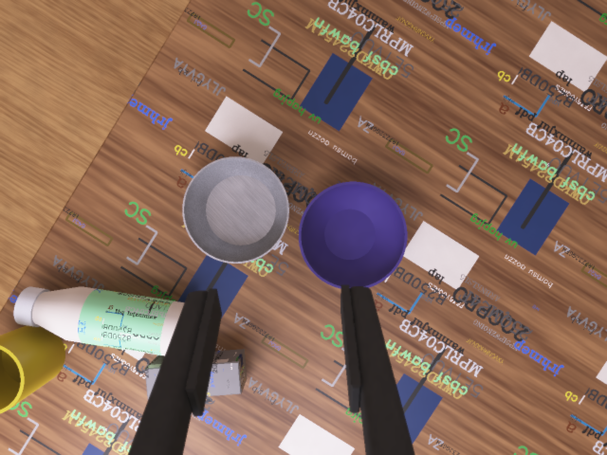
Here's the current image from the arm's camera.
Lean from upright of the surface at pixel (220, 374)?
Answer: 90 deg
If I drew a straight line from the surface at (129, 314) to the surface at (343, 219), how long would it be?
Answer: 18cm
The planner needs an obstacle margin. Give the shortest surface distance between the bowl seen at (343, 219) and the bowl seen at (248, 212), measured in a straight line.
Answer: 1cm
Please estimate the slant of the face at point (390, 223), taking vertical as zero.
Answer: 43 deg
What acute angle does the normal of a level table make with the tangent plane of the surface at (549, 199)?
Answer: 90 deg
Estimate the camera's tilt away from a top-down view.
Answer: 2 deg
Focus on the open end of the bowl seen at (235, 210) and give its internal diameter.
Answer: 8cm
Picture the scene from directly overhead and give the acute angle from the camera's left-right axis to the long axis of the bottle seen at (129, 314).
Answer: 9 deg
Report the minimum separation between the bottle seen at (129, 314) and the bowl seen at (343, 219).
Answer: 10cm
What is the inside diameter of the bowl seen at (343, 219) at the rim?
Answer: 8cm
